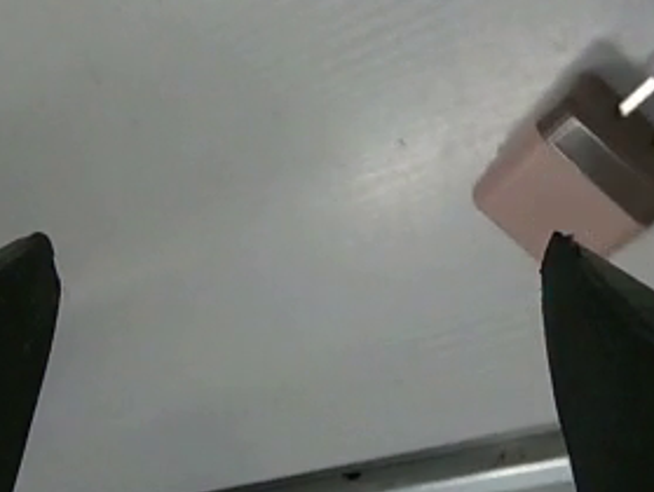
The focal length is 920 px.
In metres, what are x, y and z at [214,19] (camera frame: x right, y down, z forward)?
(-0.037, -0.075, 0.300)

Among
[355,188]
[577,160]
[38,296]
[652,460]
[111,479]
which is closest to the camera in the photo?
[652,460]

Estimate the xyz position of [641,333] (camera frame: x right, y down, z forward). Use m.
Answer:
(0.035, 0.010, 0.103)

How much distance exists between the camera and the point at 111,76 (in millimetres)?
330

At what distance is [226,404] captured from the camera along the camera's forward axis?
38.8cm

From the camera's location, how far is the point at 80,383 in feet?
1.394

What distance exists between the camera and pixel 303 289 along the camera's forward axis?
0.340 metres

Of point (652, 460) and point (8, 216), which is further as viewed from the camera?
point (8, 216)

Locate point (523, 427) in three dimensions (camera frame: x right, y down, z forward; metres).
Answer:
(0.068, 0.062, 0.329)

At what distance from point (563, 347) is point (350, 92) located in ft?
0.553

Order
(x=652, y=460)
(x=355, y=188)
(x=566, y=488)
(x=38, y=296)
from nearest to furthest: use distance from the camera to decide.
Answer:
(x=652, y=460)
(x=38, y=296)
(x=355, y=188)
(x=566, y=488)

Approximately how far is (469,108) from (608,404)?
17.3cm

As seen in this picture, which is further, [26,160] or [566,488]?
[26,160]

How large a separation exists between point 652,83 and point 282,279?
0.153 meters

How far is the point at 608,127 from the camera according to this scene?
0.240 meters

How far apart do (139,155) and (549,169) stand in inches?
6.39

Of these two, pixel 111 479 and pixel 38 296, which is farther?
pixel 111 479

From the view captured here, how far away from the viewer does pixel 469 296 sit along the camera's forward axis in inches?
12.22

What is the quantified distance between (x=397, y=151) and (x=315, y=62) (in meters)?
0.039

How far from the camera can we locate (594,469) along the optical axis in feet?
0.402

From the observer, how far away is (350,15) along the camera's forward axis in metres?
0.278

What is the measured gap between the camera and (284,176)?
319 mm

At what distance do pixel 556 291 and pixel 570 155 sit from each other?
0.357 ft
